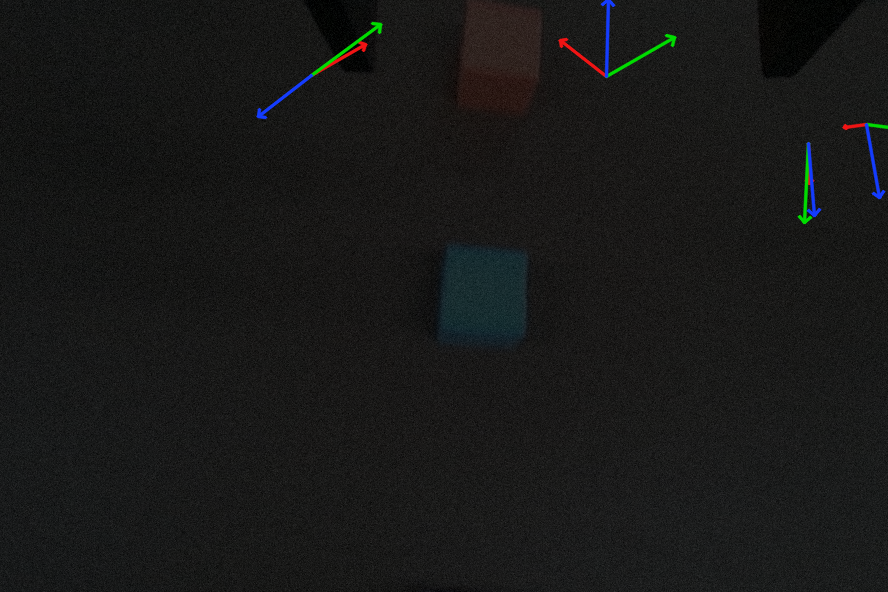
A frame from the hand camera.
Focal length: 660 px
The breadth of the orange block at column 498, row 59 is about 63 mm.
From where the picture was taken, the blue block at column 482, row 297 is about 466 mm away.
